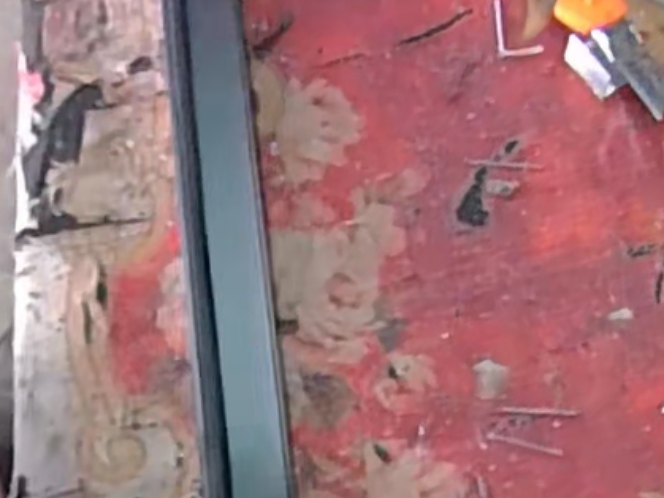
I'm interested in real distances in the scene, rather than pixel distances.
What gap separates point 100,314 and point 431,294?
0.165m

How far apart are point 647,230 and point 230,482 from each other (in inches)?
9.46

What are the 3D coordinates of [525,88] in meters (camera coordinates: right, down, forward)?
(0.104, -0.086, 0.508)

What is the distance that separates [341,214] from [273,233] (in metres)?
0.036

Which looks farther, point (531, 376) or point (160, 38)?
point (160, 38)

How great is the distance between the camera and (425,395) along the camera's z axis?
469mm

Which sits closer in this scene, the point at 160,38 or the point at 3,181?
the point at 160,38

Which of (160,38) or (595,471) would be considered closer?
(595,471)

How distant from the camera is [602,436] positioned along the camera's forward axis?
457 millimetres

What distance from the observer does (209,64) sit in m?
0.522

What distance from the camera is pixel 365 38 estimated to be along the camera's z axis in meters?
0.519

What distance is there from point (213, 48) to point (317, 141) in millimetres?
80

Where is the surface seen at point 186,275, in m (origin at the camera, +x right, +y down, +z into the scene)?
(-0.074, 0.013, 0.494)

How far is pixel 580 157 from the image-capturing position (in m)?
0.494

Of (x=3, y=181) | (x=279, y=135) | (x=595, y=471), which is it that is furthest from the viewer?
(x=3, y=181)

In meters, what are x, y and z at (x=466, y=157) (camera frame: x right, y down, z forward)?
(0.071, -0.048, 0.501)

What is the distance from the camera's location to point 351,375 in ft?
1.557

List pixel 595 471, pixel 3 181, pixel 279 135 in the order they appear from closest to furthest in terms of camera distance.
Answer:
1. pixel 595 471
2. pixel 279 135
3. pixel 3 181

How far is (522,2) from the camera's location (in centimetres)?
51.7

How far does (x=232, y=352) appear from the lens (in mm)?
480

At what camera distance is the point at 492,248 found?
0.486 metres

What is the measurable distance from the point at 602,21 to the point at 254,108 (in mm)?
190

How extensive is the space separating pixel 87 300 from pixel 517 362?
0.702ft
